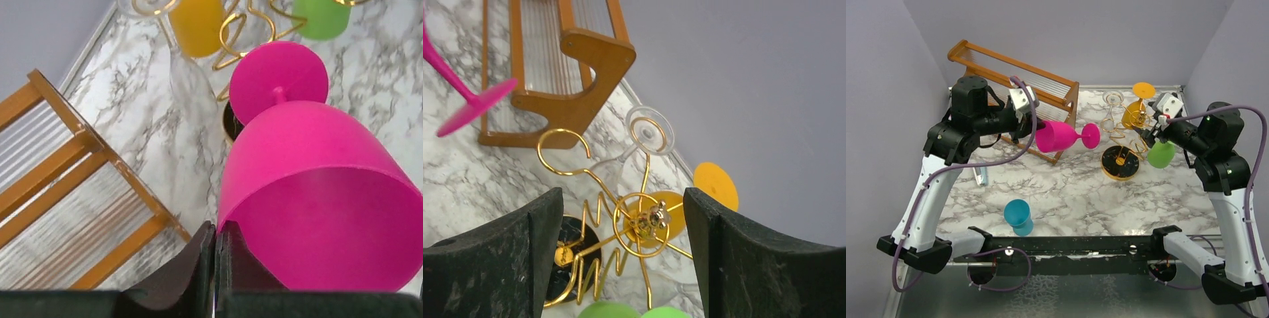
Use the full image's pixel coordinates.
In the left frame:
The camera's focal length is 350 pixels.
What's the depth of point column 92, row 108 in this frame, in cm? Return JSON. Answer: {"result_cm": 71.6}
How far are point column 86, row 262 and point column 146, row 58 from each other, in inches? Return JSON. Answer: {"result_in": 16.4}
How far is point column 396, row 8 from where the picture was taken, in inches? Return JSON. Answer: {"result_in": 26.8}
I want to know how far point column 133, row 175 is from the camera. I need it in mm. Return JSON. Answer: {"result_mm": 427}
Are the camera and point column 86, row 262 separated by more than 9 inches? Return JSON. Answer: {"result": true}
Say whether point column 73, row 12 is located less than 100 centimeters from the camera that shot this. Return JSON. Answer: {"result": true}
